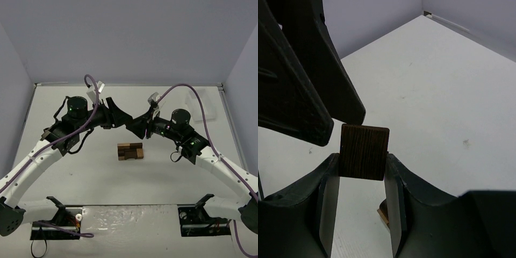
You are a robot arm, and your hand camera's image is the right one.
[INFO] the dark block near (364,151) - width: 2.9 cm
